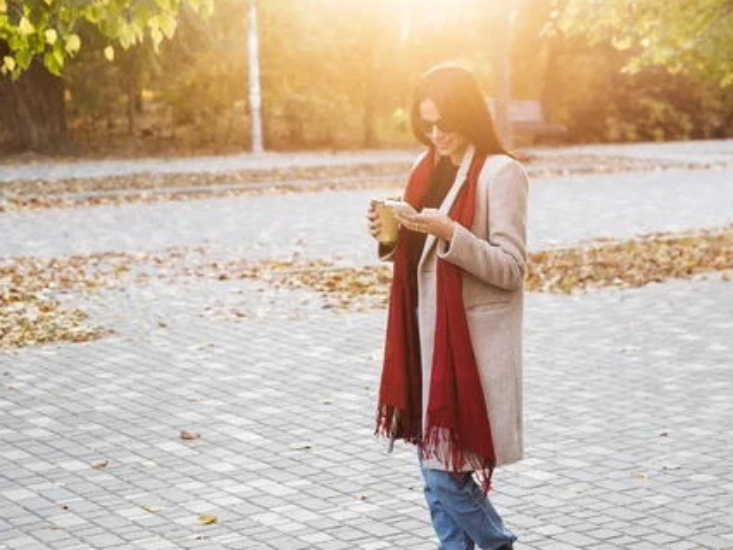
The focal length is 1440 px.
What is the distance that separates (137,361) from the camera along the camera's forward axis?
10118 mm

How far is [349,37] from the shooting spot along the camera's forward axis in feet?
123

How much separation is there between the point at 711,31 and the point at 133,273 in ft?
20.9

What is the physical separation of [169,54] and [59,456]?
27.2 m

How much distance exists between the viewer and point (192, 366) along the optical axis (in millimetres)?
9917

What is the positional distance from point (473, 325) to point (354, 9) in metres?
32.7

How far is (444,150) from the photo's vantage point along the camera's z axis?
4842 millimetres

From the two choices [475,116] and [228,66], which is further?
[228,66]

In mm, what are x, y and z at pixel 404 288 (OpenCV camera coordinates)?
(129, 47, 4893)

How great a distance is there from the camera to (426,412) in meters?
4.78

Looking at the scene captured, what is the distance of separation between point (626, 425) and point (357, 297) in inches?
202

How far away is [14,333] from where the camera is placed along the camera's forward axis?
1118 centimetres

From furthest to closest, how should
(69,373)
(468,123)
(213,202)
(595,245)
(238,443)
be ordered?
(213,202) → (595,245) → (69,373) → (238,443) → (468,123)

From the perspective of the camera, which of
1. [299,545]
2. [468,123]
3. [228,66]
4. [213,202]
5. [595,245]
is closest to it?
[468,123]

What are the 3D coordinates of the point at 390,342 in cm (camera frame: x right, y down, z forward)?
(8, 23, 495)

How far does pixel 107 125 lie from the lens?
136 feet

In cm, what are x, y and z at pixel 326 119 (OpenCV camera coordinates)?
(-104, -407, 3792)

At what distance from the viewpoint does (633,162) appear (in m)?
29.6

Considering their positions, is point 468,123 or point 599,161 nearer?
point 468,123

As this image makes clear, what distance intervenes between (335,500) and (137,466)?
1225mm

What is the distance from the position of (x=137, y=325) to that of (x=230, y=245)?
212 inches

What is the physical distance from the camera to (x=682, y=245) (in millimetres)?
15974

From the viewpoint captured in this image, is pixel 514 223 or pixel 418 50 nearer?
pixel 514 223
